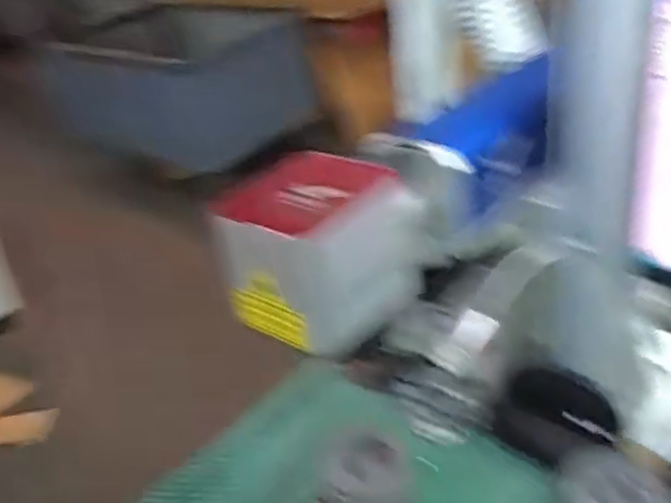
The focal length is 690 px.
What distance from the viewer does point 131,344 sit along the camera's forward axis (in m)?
2.279

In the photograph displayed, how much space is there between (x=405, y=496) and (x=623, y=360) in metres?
0.387

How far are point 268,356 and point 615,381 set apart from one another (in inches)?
56.15

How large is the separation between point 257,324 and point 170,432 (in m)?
1.837

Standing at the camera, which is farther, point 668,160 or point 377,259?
point 668,160

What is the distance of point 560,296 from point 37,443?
182.2 centimetres

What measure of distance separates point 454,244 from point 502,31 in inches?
23.05

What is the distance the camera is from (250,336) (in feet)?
7.280

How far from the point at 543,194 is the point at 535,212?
52 mm

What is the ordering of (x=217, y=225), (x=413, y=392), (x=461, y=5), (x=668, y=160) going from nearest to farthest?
1. (x=217, y=225)
2. (x=668, y=160)
3. (x=413, y=392)
4. (x=461, y=5)

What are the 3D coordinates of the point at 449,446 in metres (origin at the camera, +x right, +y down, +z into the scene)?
(0.133, 0.227, 0.798)

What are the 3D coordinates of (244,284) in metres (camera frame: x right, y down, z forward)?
(-0.069, 0.025, 0.523)

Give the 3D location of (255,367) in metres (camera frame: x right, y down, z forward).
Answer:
(-0.262, 0.378, 2.243)

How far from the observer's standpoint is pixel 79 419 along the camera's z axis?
7.322 ft

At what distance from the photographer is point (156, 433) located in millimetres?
2221

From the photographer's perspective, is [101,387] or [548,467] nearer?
[548,467]

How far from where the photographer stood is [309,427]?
2.770ft

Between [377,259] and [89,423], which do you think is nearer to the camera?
[377,259]

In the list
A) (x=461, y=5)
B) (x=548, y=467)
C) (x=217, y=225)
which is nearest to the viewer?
(x=217, y=225)

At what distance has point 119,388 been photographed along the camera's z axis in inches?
88.94

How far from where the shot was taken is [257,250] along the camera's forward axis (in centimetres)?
49.5

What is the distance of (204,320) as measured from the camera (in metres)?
2.227

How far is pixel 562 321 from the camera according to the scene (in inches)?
33.97
